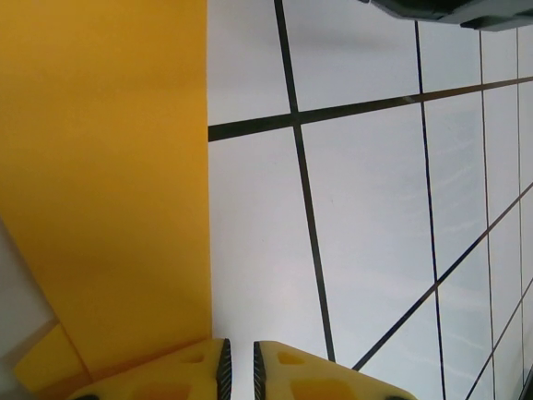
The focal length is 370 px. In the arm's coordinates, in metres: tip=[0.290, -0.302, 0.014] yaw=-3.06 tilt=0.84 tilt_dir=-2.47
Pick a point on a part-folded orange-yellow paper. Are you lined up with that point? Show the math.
Part-folded orange-yellow paper: at (75, 106)
Where the gripper would land if it went straight down: (222, 348)
Error right in the image ~ -0.038 m
Error up in the image ~ 0.058 m
Image right, in the arm's axes = (cos(yaw), sin(yaw)) = (cos(-3.06), sin(-3.06)) = (-0.997, -0.082)
Image up, in the arm's axes = (-sin(yaw), cos(yaw)) = (0.082, -0.997)
Move = error right * image right + error up * image up = -0.038 * (-0.997, -0.082) + 0.058 * (0.082, -0.997) = (0.043, -0.055) m
New position = tip + move = (0.290, -0.302) + (0.043, -0.055) = (0.333, -0.357) m
Length of the move = sqrt(0.043**2 + (-0.055)**2) = 0.070 m
Lined up (within 0.02 m)? 0.070 >= 0.02, so no
